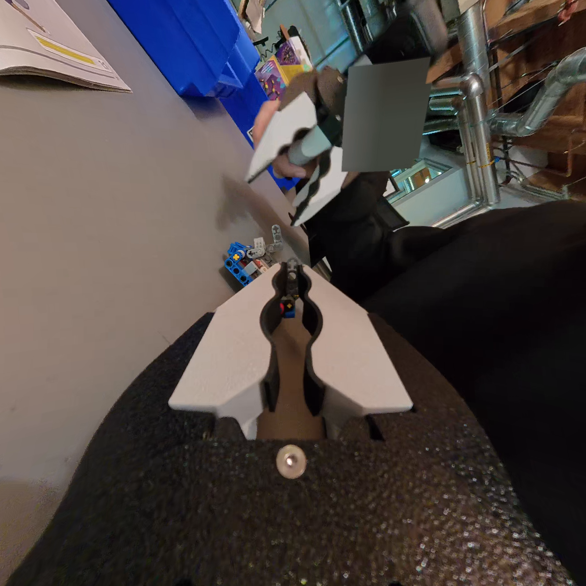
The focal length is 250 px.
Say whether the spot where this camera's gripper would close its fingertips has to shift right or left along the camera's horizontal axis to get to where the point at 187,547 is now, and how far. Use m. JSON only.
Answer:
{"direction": "left", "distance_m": 0.017}

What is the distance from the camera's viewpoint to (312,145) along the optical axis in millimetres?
258

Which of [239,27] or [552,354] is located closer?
[552,354]

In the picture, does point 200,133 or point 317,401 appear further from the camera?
point 200,133

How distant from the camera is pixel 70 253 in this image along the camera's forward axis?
0.361ft

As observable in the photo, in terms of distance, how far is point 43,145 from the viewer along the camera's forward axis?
123mm

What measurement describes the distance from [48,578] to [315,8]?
745.8 cm

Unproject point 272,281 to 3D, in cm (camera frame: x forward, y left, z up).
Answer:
(11.5, 1.0, 0.5)

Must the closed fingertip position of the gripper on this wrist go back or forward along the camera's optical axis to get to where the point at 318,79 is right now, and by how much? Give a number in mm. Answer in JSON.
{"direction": "forward", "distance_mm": 70}

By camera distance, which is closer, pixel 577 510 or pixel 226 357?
pixel 226 357

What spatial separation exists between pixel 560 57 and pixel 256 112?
3.998m

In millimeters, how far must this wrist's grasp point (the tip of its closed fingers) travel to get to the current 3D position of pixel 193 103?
343

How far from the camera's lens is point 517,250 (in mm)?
270

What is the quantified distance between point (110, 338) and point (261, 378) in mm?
81

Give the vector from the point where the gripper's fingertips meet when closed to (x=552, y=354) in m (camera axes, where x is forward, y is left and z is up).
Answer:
(0.044, -0.207, -0.064)

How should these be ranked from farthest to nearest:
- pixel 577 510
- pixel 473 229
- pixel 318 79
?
pixel 473 229 → pixel 318 79 → pixel 577 510

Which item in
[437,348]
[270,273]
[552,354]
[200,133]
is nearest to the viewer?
[270,273]

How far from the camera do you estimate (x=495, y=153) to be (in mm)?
3231

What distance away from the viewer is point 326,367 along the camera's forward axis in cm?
7.5

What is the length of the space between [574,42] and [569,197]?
1441 mm

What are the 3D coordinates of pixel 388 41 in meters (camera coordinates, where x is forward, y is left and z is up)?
(0.195, -0.076, 0.200)

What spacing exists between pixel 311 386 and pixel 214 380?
0.028 metres

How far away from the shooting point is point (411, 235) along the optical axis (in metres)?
0.403

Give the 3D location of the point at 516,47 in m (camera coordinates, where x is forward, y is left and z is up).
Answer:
(2.766, -2.519, 2.759)

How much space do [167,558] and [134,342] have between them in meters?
0.097

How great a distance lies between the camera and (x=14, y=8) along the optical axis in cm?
13.6

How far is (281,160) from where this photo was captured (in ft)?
0.918
